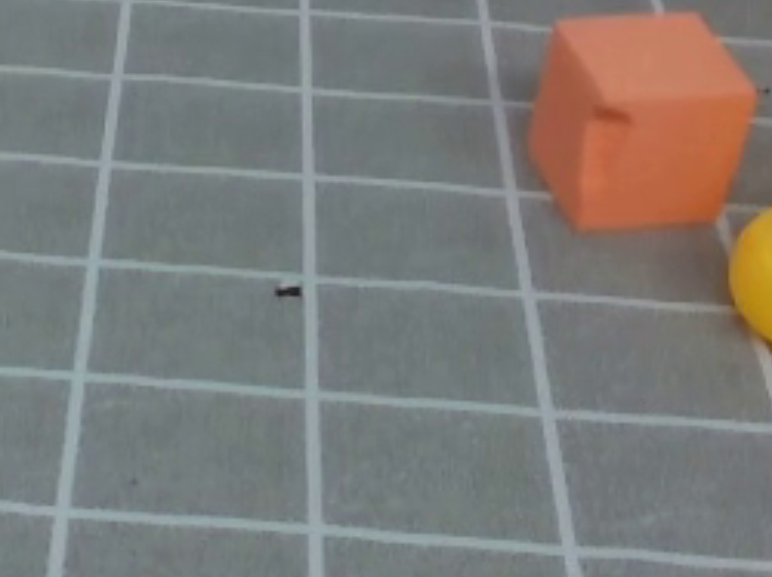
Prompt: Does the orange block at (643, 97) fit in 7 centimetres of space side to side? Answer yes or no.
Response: Yes

